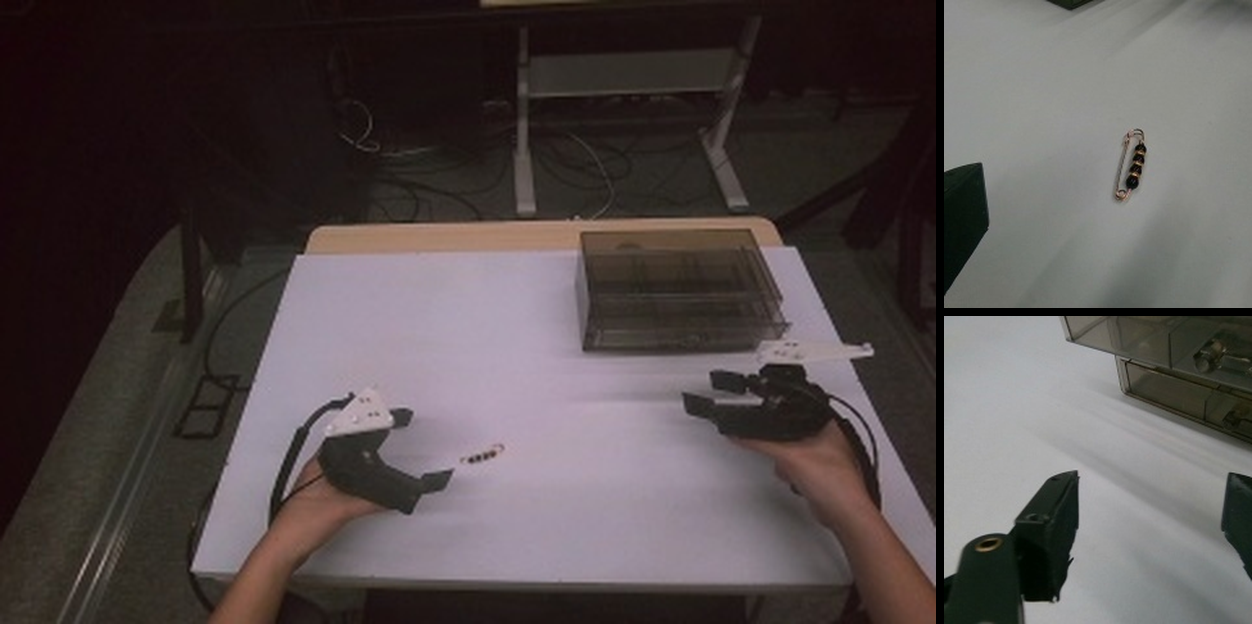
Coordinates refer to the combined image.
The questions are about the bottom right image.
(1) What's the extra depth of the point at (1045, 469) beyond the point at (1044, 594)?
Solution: 14.0 cm.
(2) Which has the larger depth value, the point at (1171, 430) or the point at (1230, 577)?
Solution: The point at (1171, 430).
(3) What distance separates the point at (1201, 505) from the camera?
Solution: 16.3 cm.
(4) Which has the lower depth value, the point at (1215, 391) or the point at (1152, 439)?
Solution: The point at (1215, 391).
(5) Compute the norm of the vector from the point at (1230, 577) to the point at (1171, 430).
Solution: 11.1 cm.
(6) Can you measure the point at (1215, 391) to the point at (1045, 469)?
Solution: 13.2 cm.
